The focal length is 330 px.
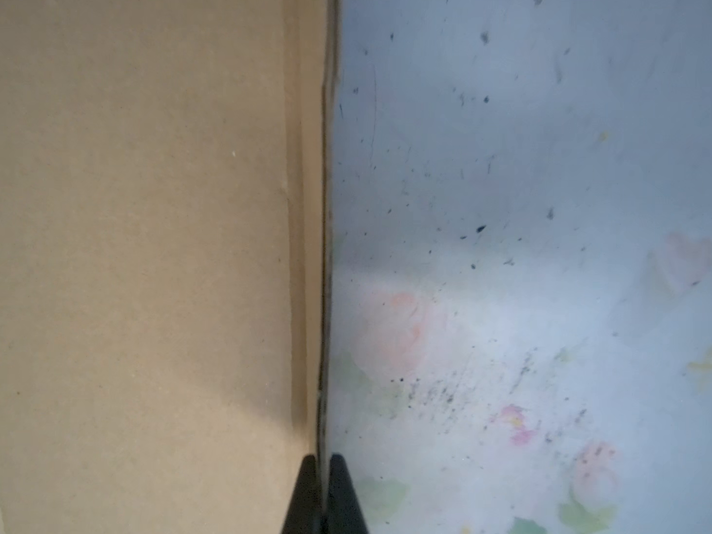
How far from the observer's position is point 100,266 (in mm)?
127

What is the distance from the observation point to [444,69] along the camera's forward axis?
0.175 m

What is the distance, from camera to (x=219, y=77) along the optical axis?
136 millimetres

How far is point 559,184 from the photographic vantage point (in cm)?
19.5

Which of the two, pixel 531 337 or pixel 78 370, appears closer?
pixel 78 370

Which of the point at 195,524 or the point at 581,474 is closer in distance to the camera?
the point at 195,524

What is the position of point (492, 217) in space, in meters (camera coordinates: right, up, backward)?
(0.072, 0.024, -0.189)

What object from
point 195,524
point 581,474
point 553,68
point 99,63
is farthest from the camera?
point 581,474

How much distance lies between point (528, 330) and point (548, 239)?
49 mm

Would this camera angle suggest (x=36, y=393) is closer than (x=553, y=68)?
Yes

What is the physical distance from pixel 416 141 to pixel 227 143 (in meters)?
0.094

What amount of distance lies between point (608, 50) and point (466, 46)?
7.7 cm

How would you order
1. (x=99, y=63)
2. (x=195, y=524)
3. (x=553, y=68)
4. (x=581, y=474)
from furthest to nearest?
(x=581, y=474)
(x=553, y=68)
(x=195, y=524)
(x=99, y=63)

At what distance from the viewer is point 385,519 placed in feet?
0.637

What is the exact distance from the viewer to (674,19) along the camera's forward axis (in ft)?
0.651

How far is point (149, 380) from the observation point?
0.446 ft

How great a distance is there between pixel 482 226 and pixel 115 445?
20.8 centimetres

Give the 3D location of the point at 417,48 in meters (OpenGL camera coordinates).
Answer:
(0.029, 0.100, -0.171)

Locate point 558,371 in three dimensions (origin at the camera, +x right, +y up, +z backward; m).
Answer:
(0.116, -0.057, -0.207)

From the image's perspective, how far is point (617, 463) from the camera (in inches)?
8.76

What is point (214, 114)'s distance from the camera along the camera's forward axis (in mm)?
136

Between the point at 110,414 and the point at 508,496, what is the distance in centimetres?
22.7

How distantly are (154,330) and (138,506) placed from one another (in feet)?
0.269
